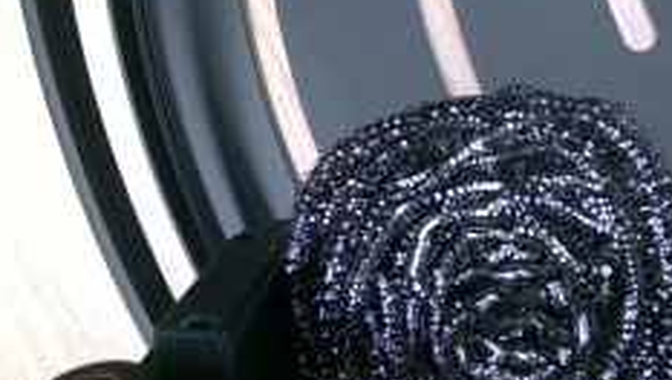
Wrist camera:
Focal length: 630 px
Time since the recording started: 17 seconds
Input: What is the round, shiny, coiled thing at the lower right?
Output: It is a metal scouring ball, like a steel-wool scrubber.
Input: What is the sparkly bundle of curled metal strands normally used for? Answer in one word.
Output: Scrubbing
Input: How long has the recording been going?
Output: The recording has been going for 17 seconds.
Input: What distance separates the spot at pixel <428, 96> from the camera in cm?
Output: Roughly 14.3 cm
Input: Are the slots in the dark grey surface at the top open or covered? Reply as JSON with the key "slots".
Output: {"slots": "open"}
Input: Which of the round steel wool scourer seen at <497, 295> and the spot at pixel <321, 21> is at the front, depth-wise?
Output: The round steel wool scourer seen at <497, 295>
